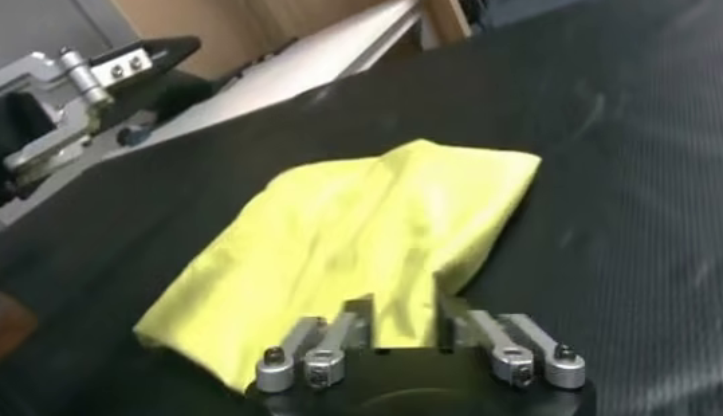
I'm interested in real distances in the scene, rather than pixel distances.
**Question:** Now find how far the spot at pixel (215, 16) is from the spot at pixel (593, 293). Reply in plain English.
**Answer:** That's roughly 2.24 metres.

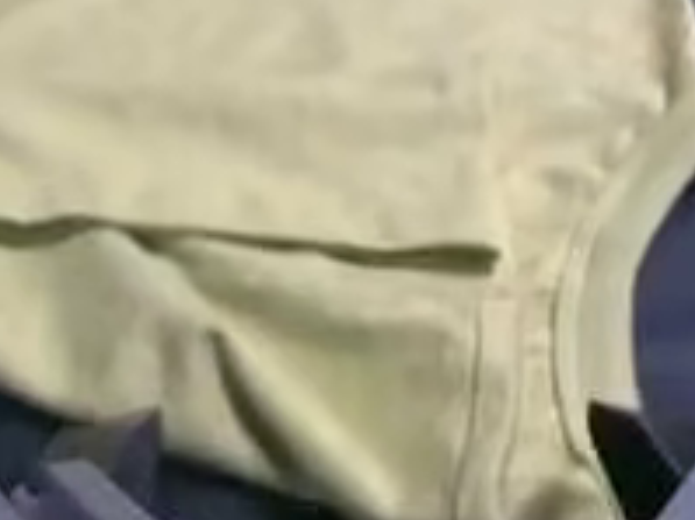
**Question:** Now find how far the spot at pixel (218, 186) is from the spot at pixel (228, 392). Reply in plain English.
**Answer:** That's roughly 0.07 metres.

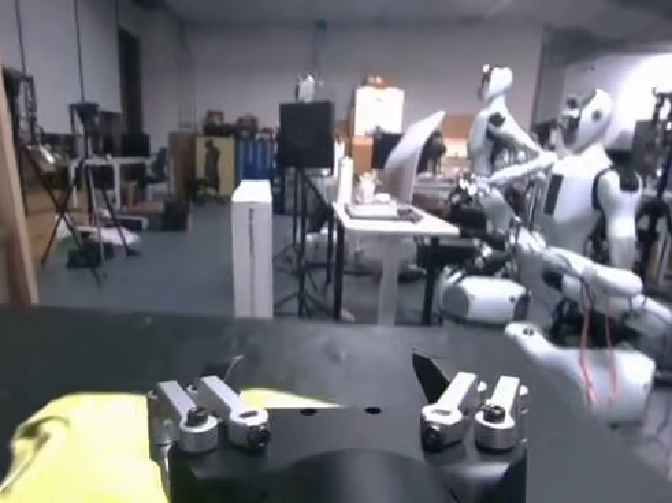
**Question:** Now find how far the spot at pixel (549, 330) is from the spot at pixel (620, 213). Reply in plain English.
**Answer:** That's roughly 0.67 metres.

